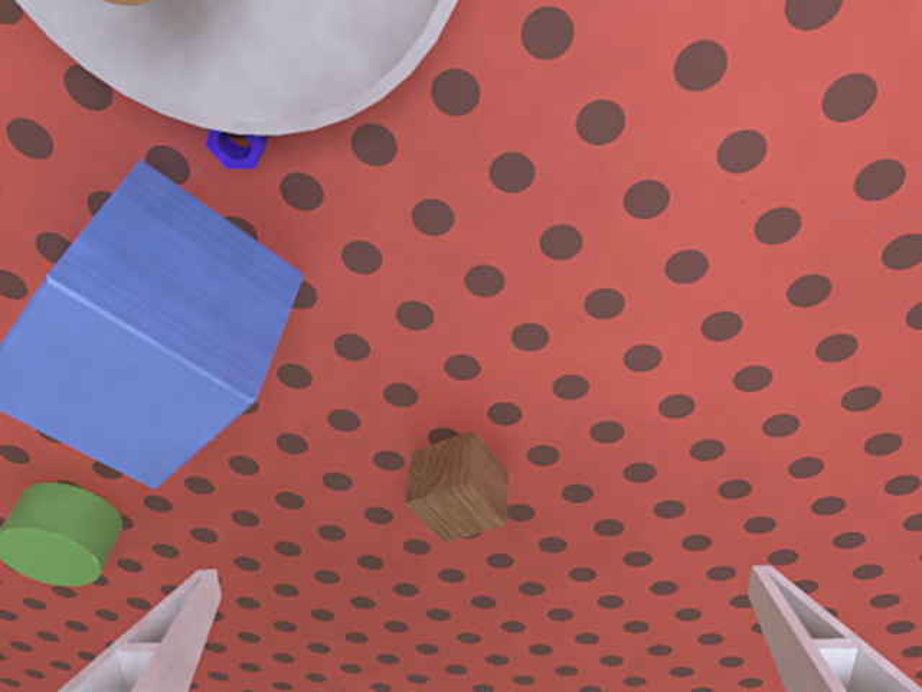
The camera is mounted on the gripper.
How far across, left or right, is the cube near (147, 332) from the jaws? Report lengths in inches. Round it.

Close to 3 inches left.

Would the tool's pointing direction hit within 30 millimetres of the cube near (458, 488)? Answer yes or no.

No

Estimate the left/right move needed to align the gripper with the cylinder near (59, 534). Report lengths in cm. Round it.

Close to 16 centimetres left.

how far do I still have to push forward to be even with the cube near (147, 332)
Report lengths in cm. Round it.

Roughly 5 centimetres ahead of the tips.

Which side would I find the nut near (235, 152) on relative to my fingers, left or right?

Left.

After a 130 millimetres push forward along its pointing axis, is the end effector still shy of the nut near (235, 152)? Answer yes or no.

No

